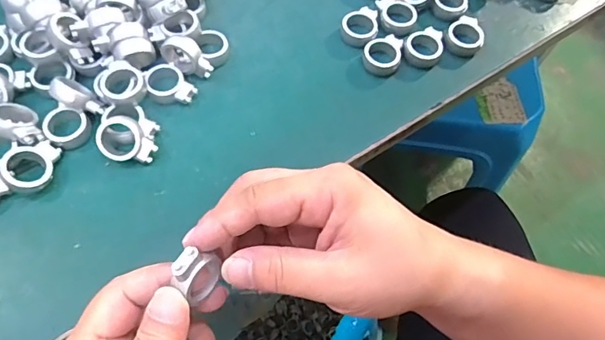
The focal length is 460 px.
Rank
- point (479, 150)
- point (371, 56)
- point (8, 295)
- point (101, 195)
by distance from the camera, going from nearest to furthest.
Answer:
point (8, 295) < point (101, 195) < point (371, 56) < point (479, 150)

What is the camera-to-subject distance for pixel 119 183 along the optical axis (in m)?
0.272

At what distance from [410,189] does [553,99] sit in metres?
0.498

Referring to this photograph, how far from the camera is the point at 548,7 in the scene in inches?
14.03

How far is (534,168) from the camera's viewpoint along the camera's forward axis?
112.1 cm

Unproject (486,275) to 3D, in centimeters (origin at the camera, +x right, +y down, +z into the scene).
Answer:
(8.9, 5.1, 22.0)

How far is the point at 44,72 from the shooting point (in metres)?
0.296

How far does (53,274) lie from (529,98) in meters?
0.604

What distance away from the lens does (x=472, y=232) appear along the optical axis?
0.584 metres

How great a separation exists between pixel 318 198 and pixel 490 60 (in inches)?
8.04

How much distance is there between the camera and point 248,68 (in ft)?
1.032

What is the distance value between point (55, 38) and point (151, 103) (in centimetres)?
6.8

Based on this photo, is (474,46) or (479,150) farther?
(479,150)

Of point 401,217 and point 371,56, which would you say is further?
point 371,56

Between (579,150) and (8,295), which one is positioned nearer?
(8,295)

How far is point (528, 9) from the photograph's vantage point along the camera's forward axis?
1.163 ft

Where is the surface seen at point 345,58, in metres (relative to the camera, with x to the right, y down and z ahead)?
(0.030, -0.080, 0.325)

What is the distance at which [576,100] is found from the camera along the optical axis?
119.6 centimetres

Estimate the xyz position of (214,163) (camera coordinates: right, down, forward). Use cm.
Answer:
(-5.4, -0.4, 27.7)

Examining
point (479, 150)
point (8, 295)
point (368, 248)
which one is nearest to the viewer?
point (368, 248)

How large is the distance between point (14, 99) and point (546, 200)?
112.6 cm

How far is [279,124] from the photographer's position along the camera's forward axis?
293mm

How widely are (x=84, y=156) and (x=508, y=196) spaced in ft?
3.401
